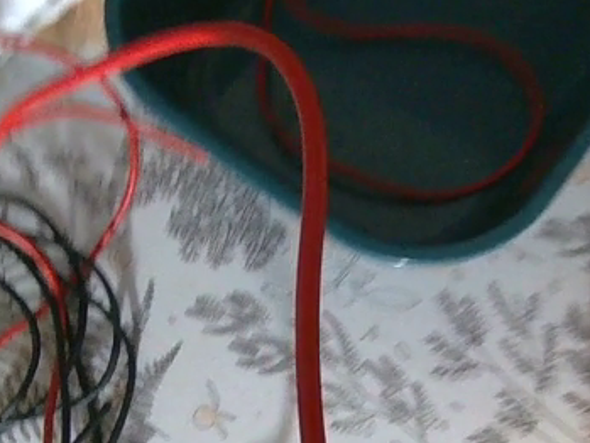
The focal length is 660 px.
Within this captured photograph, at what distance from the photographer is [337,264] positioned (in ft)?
0.86

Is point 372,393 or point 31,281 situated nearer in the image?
point 372,393

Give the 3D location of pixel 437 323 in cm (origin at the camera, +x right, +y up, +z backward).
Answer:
(5.6, -4.0, -25.5)

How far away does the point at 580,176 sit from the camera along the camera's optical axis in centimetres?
26.4

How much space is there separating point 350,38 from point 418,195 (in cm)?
7.4

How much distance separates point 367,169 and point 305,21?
7.1 cm

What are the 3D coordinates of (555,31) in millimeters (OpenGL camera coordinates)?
(108, 78, -276)

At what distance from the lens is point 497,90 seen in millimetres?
272

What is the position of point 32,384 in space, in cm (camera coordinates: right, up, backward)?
(-10.5, -6.6, -26.2)

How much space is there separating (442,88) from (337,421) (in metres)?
0.14

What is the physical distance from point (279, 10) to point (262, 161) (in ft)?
0.22

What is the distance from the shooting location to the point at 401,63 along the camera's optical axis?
27.9 cm

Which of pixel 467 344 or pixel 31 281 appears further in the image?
pixel 31 281

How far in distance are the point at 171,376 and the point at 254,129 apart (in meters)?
0.10

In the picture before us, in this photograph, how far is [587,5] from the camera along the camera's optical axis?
27.7 cm

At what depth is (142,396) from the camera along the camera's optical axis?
0.26 metres

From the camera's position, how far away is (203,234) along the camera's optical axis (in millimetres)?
271

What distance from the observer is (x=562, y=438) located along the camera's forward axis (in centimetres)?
24.1

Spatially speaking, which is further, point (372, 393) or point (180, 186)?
point (180, 186)

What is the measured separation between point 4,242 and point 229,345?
103 millimetres

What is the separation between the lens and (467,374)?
0.818 ft
